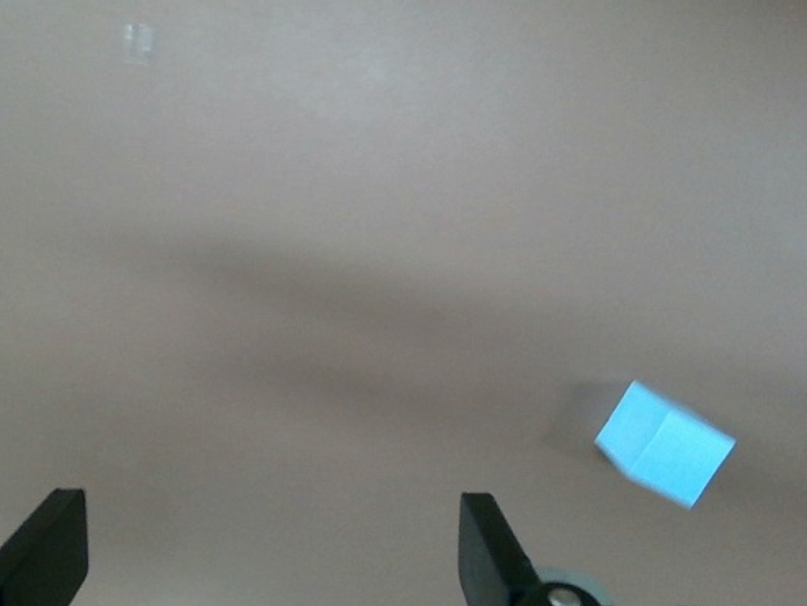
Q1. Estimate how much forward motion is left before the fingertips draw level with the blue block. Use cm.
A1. Approx. 30.4 cm

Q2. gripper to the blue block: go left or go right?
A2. Right

